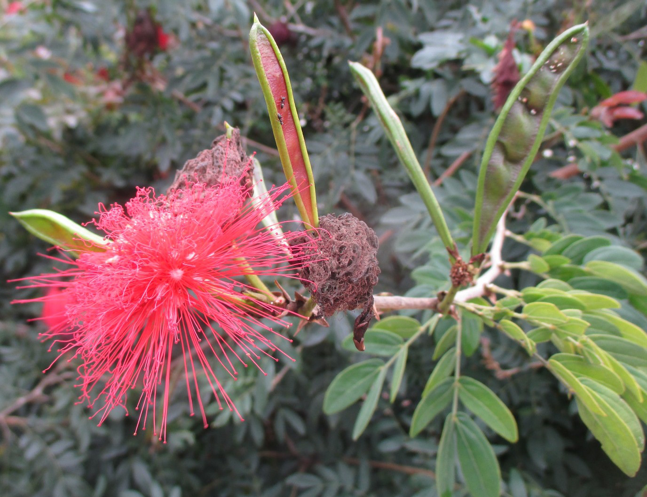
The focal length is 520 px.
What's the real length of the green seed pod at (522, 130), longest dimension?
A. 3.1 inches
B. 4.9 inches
A.
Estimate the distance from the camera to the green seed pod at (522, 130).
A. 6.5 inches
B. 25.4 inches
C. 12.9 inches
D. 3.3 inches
A.
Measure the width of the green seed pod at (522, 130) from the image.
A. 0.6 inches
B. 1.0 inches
A.
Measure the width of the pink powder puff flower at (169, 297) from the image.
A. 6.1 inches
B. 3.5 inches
B.
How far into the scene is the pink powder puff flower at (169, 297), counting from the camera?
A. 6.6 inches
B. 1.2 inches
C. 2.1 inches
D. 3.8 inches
A.
